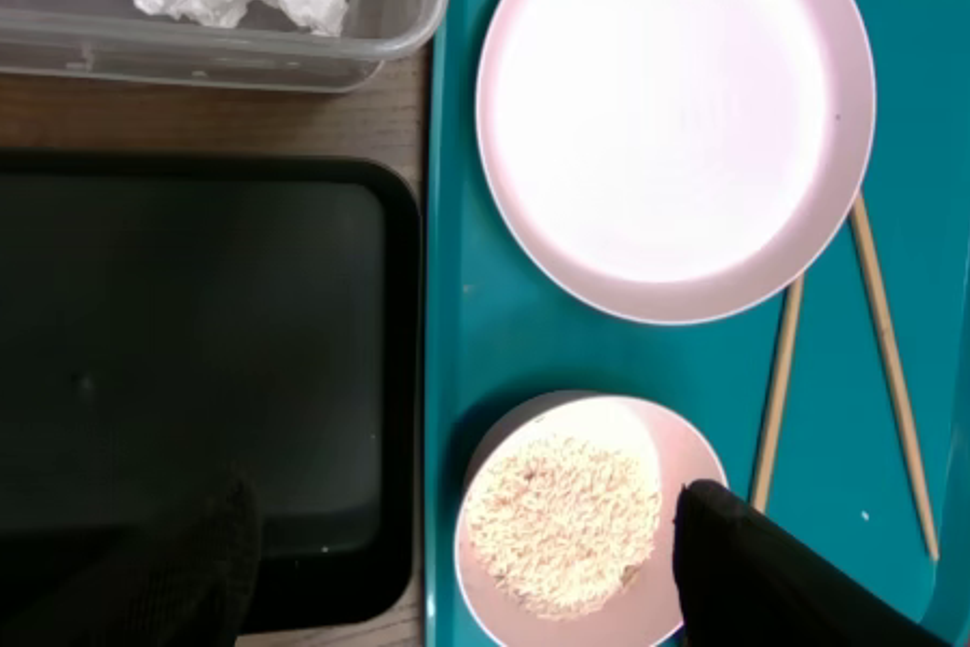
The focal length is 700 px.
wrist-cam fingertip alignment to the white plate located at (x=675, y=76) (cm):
9.3 to the right, 0.8 up
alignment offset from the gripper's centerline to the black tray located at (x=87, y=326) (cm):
15.6 to the left, 7.7 down
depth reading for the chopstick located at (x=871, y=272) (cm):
34.8
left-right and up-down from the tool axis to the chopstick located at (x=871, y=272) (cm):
20.1 to the right, 8.6 down
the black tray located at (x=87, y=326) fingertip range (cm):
24.5
